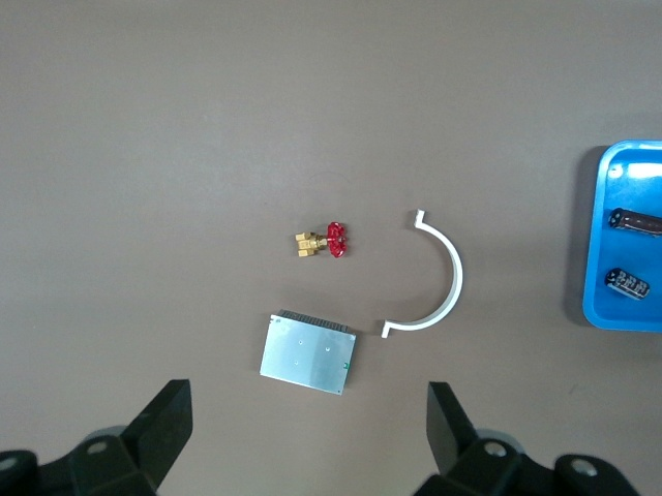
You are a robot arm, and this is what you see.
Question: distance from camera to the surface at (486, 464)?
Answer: 0.098 meters

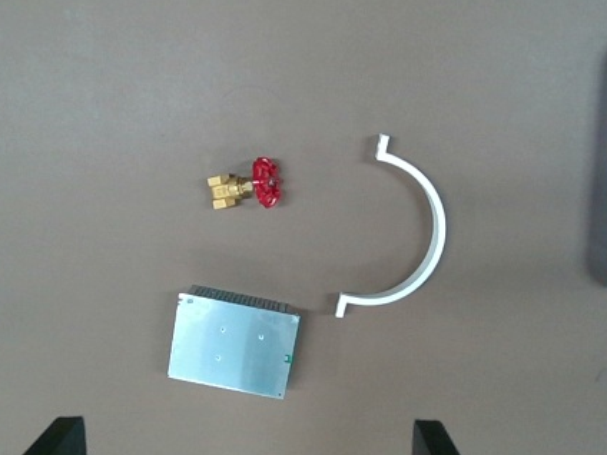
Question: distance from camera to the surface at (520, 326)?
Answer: 0.621 meters

